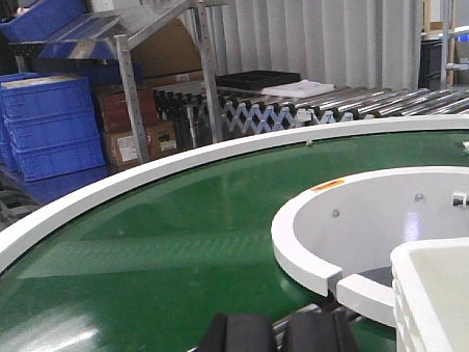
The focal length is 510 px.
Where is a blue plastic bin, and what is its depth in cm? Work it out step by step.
Location: (50, 162)
Edge pixels: (57, 146), (60, 173)
Span in the image = sqrt((60 - 57)**2 + (173 - 146)**2) = 27 px
Actual span ~ 15.6 cm
Distance from the camera = focal length * actual span / span in the image = 510 * 15.6 / 27 = 294.7 cm
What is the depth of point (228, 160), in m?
1.547
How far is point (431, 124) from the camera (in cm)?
167.6
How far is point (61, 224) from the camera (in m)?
1.149
